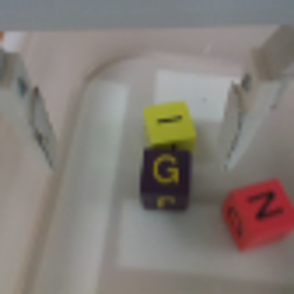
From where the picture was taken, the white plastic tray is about 27.2 centimetres away.
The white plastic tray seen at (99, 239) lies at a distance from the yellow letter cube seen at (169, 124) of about 10.1 centimetres.
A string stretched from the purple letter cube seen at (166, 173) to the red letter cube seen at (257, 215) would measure 6.7 centimetres.
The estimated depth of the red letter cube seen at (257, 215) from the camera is 24.5 centimetres.
